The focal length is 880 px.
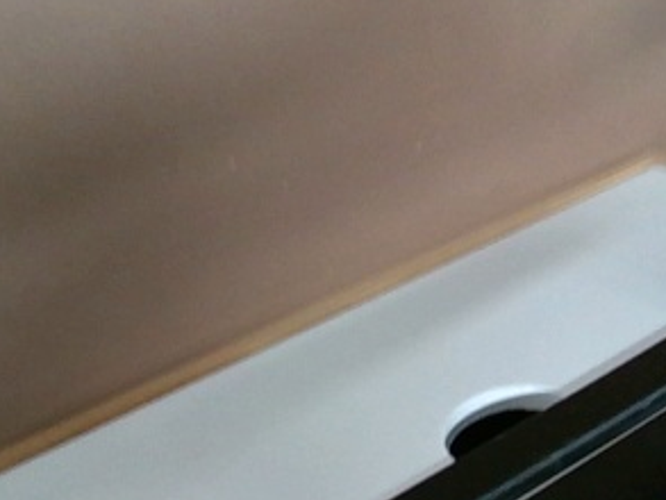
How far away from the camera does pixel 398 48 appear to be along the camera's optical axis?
321mm

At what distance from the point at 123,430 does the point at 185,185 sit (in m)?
0.08

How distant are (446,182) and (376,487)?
0.14m

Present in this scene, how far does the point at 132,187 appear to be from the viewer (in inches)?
11.21

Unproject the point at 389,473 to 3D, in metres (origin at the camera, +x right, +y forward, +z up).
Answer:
(0.017, 0.254, -0.066)

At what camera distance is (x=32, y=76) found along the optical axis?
0.26 metres

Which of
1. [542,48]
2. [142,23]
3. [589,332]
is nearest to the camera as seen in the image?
[142,23]

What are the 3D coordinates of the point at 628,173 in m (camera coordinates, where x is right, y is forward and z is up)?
(0.128, 0.388, 0.032)

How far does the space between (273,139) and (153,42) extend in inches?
2.07

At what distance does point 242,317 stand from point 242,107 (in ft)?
0.24

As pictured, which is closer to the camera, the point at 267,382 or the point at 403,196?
the point at 267,382

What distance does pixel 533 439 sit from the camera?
224 millimetres

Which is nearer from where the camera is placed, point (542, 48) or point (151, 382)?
point (151, 382)

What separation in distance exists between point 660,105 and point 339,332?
0.619 feet

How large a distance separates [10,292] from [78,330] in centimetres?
2.6

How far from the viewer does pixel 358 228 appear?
33.3cm

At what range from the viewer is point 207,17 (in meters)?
0.28

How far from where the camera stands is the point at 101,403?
11.83 inches

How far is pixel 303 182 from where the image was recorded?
1.037ft

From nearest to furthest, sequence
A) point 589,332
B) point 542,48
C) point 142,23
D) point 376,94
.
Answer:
point 142,23
point 589,332
point 376,94
point 542,48

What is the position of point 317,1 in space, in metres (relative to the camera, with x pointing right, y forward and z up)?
(-0.005, 0.300, 0.081)

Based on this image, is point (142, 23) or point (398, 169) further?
point (398, 169)

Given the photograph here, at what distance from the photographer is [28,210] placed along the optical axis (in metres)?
0.27
